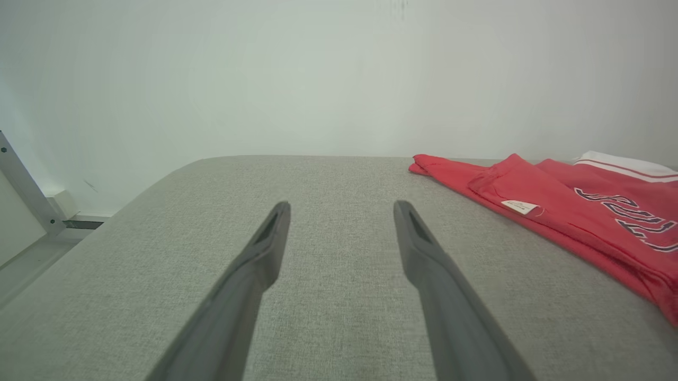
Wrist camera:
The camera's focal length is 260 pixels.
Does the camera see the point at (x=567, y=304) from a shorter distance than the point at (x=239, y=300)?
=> No.
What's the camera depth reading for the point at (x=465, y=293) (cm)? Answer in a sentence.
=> I'd say 7 cm.
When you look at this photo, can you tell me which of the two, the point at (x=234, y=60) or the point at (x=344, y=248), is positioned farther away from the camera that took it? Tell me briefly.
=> The point at (x=234, y=60), by depth.
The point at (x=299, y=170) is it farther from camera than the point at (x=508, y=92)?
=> No.
